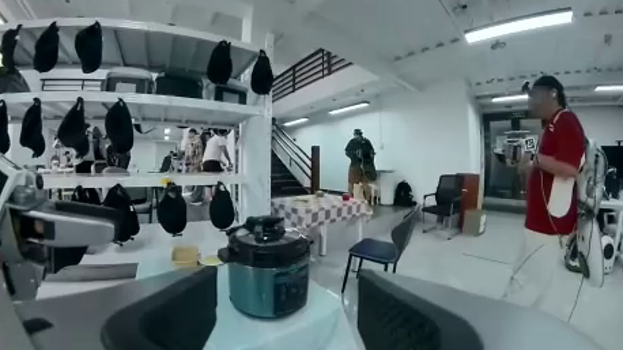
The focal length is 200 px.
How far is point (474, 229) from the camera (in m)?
2.62
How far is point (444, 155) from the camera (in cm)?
341.3
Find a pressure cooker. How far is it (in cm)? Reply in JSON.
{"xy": [267, 271], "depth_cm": 48.8}
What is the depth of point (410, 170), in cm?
396.8
